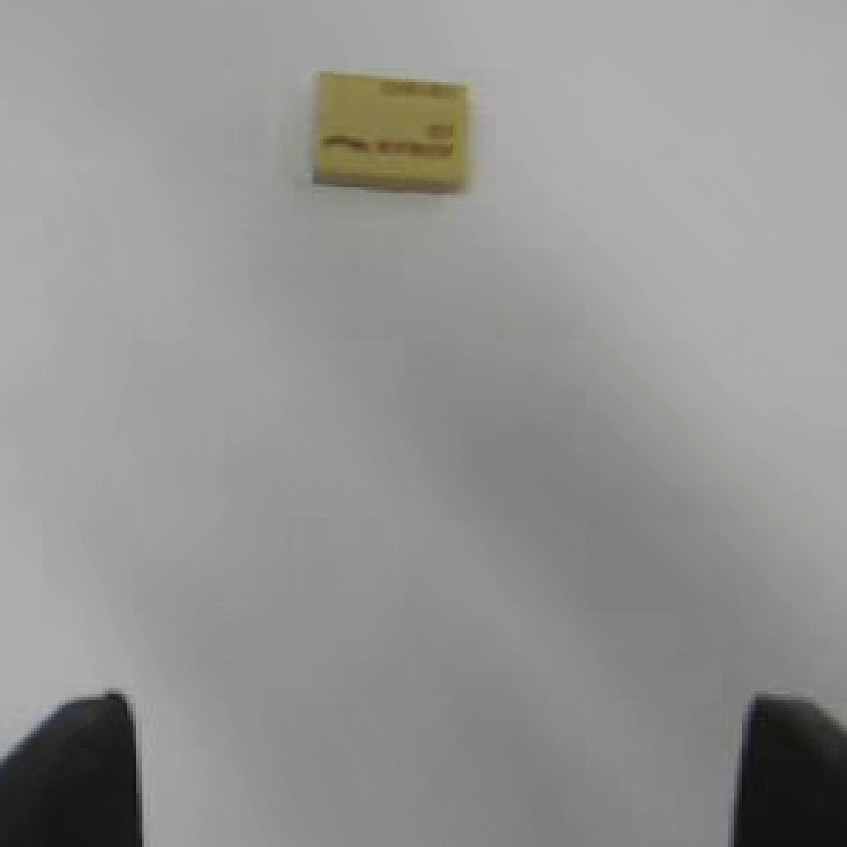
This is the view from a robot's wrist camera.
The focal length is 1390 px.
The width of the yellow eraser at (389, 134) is 2.2 cm.
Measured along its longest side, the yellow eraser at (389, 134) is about 3.1 cm.
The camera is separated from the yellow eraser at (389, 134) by 28.9 cm.
